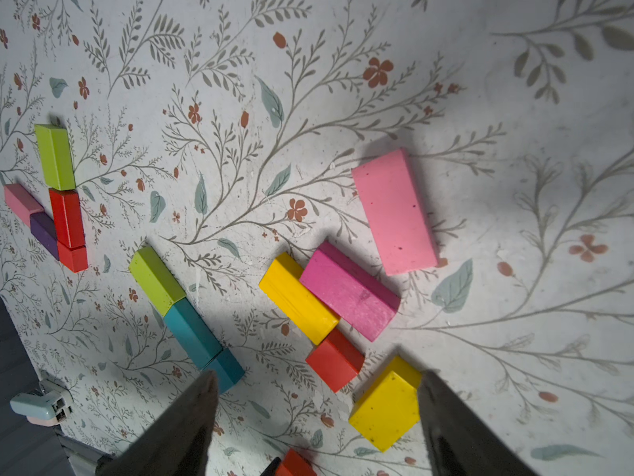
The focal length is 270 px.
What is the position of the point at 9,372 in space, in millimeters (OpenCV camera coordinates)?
(-629, 256, 557)

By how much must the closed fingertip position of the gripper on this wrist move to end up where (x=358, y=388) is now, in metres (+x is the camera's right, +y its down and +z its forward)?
(0.029, 0.057, 0.106)

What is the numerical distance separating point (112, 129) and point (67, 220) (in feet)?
0.42

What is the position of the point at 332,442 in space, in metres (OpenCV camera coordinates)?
(0.013, 0.161, 0.229)

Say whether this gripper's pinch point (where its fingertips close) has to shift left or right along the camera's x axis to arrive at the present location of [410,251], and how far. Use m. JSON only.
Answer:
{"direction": "right", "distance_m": 0.048}

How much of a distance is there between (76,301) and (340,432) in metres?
0.40

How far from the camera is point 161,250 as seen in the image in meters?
0.26

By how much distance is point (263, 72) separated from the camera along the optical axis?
0.17 meters

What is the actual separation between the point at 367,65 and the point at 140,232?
0.26 m

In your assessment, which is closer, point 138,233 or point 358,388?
point 358,388

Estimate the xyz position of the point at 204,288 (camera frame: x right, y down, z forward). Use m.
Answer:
(-0.104, 0.044, 0.249)

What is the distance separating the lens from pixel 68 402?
1.603 feet

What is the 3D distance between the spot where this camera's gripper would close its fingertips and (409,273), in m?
0.09

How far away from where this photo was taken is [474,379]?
16.1cm

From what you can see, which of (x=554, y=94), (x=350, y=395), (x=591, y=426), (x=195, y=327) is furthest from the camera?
(x=195, y=327)

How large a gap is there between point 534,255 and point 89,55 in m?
0.36

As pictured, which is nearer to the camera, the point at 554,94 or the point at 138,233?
the point at 554,94

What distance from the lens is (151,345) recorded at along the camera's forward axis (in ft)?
1.05

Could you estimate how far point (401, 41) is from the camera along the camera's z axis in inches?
5.20

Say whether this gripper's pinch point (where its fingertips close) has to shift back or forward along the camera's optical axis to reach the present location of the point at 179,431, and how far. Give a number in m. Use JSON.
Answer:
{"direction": "back", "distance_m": 0.024}

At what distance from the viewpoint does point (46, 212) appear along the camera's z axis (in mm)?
348

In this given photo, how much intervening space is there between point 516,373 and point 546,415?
0.086ft

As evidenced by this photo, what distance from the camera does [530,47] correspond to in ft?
0.37

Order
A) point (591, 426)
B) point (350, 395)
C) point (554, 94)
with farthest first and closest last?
point (350, 395), point (591, 426), point (554, 94)

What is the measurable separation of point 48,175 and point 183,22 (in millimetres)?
237

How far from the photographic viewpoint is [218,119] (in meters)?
0.19

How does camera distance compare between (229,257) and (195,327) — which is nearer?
(229,257)
